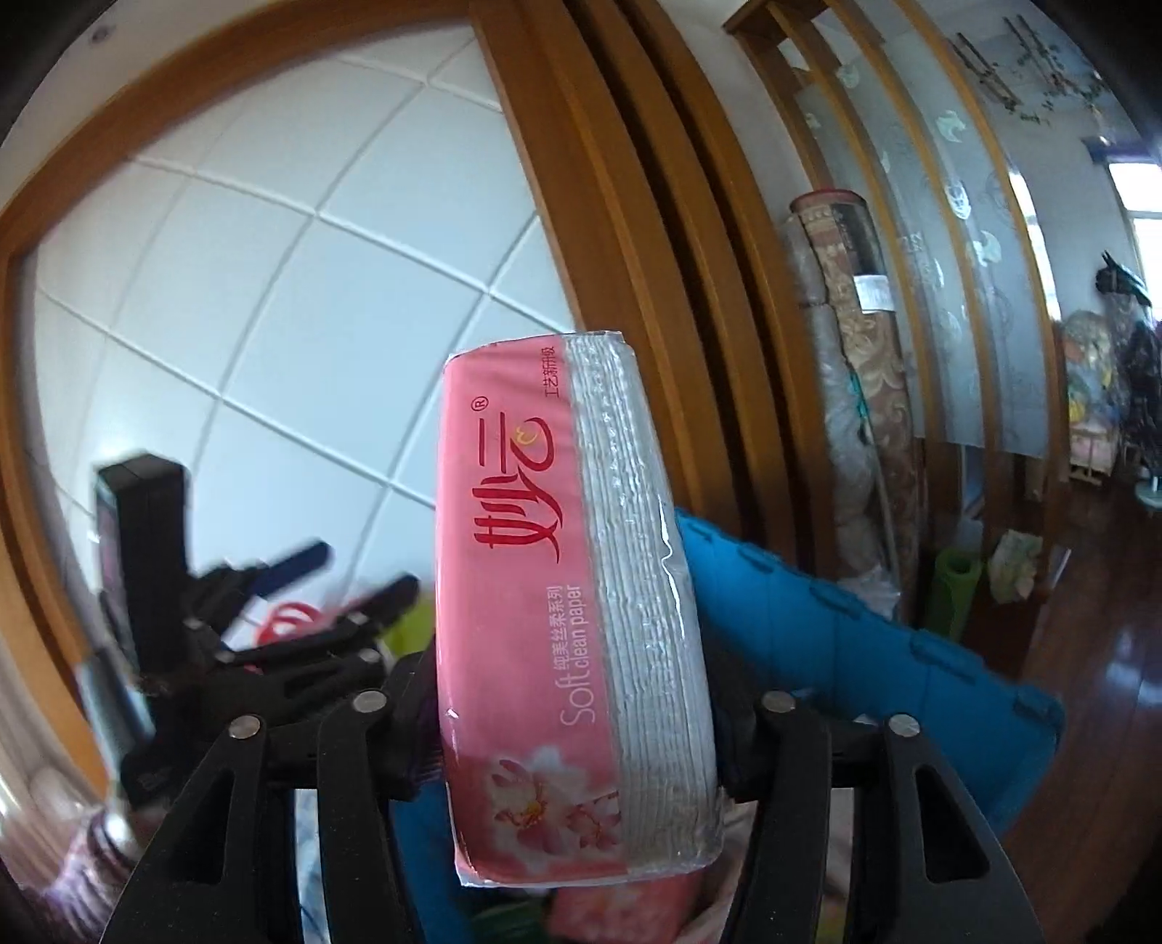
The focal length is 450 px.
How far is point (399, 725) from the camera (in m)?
0.074
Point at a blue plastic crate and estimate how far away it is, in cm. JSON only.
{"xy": [872, 640], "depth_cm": 27.2}
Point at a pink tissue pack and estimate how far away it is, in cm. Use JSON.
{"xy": [553, 596], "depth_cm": 8.7}
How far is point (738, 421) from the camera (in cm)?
84.6
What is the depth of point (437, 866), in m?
0.227
